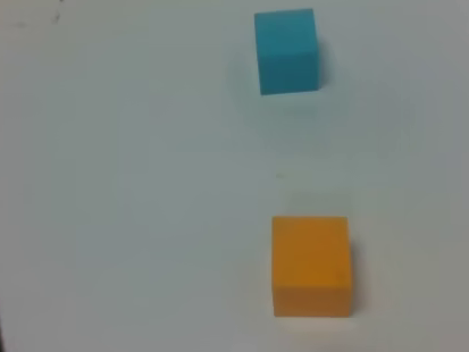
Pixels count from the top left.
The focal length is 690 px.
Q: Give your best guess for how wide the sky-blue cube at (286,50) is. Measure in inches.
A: 1.6 inches
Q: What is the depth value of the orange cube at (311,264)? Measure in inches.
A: 13.6 inches
